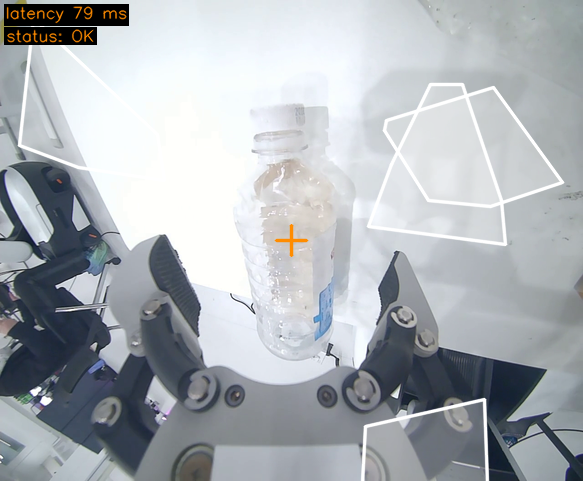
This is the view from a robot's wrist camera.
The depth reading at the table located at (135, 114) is 18.4 cm.
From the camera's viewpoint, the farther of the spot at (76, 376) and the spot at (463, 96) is the spot at (76, 376).
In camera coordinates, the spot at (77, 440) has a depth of 212.6 cm.
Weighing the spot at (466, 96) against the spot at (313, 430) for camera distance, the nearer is the spot at (313, 430).
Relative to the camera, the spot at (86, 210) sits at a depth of 144.8 cm.
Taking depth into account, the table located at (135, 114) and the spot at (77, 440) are 375.2 cm apart.
